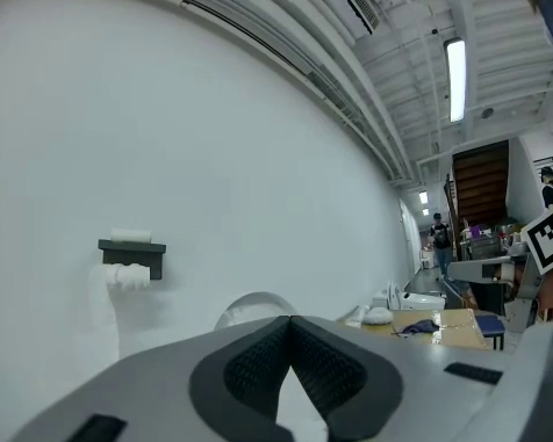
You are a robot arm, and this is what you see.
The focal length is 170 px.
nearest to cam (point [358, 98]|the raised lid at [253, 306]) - The raised lid at [253, 306].
